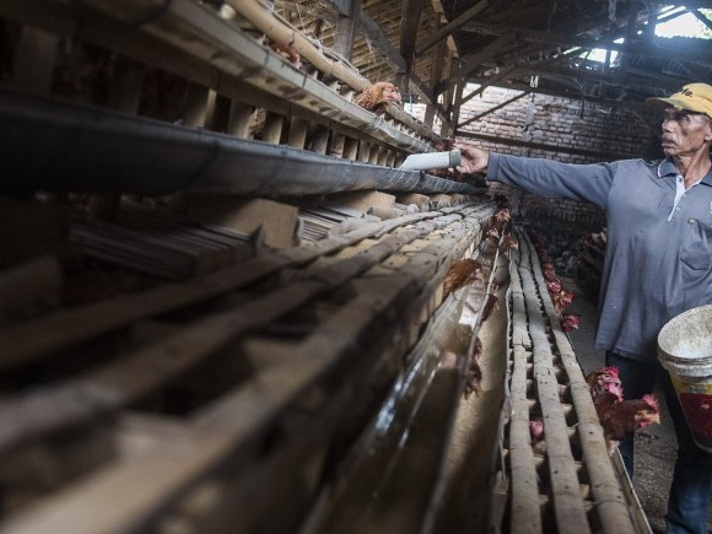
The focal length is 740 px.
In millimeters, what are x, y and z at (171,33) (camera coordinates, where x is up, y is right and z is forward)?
(600, -476, 1896)

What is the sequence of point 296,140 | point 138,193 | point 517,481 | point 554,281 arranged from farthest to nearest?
point 554,281 > point 296,140 > point 517,481 > point 138,193

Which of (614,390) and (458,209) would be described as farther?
(458,209)

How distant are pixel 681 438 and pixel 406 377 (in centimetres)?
289

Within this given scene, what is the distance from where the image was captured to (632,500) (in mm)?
2891

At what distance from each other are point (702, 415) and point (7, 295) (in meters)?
3.43

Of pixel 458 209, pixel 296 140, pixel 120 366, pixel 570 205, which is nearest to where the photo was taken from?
pixel 120 366

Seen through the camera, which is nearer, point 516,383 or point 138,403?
point 138,403

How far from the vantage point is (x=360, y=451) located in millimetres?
1462

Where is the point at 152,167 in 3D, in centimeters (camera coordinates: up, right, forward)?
(24, -49, 178)

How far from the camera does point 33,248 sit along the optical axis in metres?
1.44

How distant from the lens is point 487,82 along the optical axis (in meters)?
15.8

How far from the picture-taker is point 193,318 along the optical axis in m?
1.41

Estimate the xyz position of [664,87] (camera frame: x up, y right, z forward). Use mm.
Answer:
(3849, 6620, 16322)

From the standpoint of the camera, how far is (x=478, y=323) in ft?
12.2

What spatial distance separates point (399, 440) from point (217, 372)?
2.30 ft

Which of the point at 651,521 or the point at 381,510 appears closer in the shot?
the point at 381,510

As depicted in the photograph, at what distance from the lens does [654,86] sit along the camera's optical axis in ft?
53.5

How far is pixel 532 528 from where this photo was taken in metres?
2.51

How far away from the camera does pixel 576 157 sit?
789 inches

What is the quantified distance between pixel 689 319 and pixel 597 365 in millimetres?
5217

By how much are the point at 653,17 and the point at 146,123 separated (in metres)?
12.7

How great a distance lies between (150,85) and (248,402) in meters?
1.63
